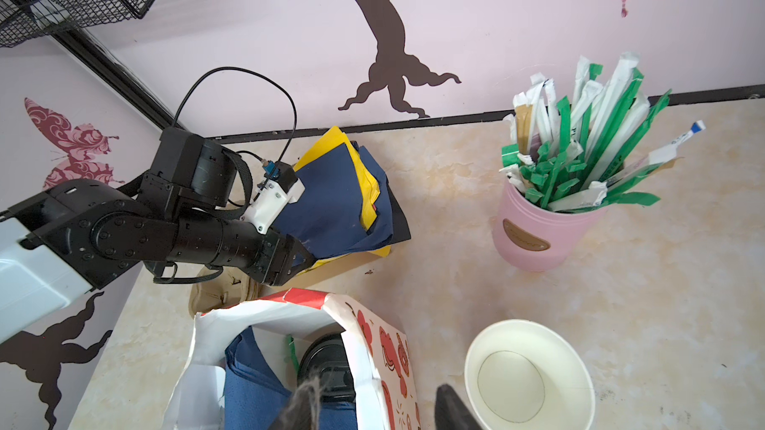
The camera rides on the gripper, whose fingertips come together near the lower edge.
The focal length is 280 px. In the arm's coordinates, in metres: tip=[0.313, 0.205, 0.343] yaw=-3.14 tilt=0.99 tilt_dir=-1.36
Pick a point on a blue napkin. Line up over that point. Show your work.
Blue napkin: at (257, 395)
Going straight down, the gripper lands at: (442, 401)
Gap right in the image: about -0.125 m
Gap up in the image: about 0.004 m
Image right, in the arm's axes = (cos(yaw), sin(yaw)) = (cos(-3.14), sin(-3.14)) = (-1.000, -0.002)
Image up, in the arm's axes = (-sin(yaw), cos(yaw)) = (0.002, -1.000)
Move = gap right * image right + gap up * image up = -0.125 * (-1.000, -0.002) + 0.004 * (0.002, -1.000) = (0.125, -0.004) m
Goal = tip + move = (0.313, 0.205) + (0.125, -0.004) = (0.438, 0.201) m
Length of the move = sqrt(0.125^2 + (-0.004)^2) = 0.125 m
Lined up to begin with (within 0.02 m)? 0.125 >= 0.02, so no
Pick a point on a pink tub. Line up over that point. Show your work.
Pink tub: at (535, 236)
Going straight down, the gripper lands at: (442, 401)
Gap right in the image: about 0.131 m
Gap up in the image: about 0.155 m
Image right, in the arm's axes = (cos(yaw), sin(yaw)) = (cos(-3.14), sin(-3.14)) = (-1.000, -0.002)
Image up, in the arm's axes = (-sin(yaw), cos(yaw)) = (0.002, -1.000)
Move = gap right * image right + gap up * image up = 0.131 * (-1.000, -0.002) + 0.155 * (0.002, -1.000) = (-0.131, -0.155) m
Goal = tip + move = (0.313, 0.205) + (-0.131, -0.155) = (0.182, 0.050) m
Length of the move = sqrt((-0.131)^2 + (-0.155)^2) = 0.203 m
Lined up to begin with (within 0.02 m)? 0.203 >= 0.02, so no
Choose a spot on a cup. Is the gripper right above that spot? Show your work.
Cup: at (527, 377)
Going straight down, the gripper lands at: (442, 401)
Gap right in the image: about 0.093 m
Gap up in the image: about 0.019 m
Image right, in the arm's axes = (cos(yaw), sin(yaw)) = (cos(-3.14), sin(-3.14)) = (-1.000, -0.002)
Image up, in the arm's axes = (-sin(yaw), cos(yaw)) = (0.002, -1.000)
Move = gap right * image right + gap up * image up = 0.093 * (-1.000, -0.002) + 0.019 * (0.002, -1.000) = (-0.093, -0.019) m
Goal = tip + move = (0.313, 0.205) + (-0.093, -0.019) = (0.220, 0.186) m
Length of the move = sqrt((-0.093)^2 + (-0.019)^2) = 0.095 m
Lined up (within 0.02 m)? 0.095 >= 0.02, so no
